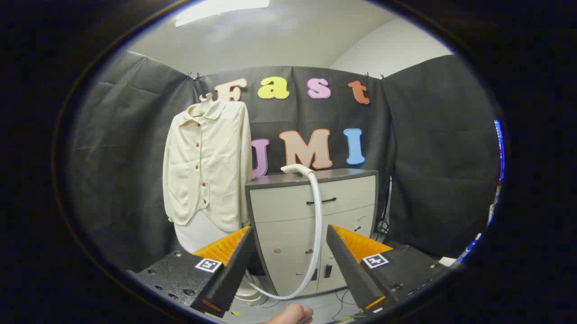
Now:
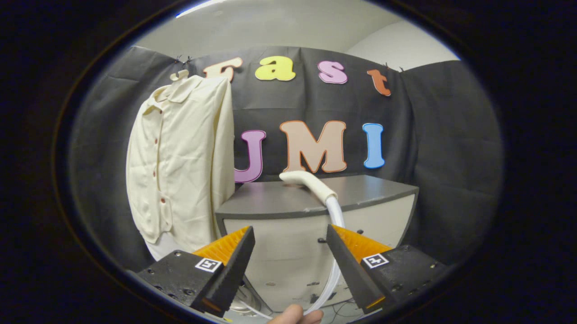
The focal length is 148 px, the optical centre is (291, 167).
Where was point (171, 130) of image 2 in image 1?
[209, 138]
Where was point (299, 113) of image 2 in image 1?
[293, 124]
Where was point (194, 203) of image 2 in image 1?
[229, 183]
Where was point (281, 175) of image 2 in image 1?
[282, 168]
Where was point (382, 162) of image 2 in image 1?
[362, 159]
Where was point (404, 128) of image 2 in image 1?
[382, 130]
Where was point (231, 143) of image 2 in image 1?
[250, 147]
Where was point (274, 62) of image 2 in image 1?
[272, 82]
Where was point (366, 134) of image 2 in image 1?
[347, 137]
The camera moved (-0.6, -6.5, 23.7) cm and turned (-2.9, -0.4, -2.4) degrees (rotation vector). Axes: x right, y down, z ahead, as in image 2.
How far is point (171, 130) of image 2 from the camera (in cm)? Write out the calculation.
Match in image 1: (209, 138)
Lens distortion: too large to triangulate
Estimated depth ≈ 28.1 cm
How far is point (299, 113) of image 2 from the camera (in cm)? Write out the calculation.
Match in image 1: (293, 124)
Lens distortion: too large to triangulate
Estimated depth ≈ 71.0 cm
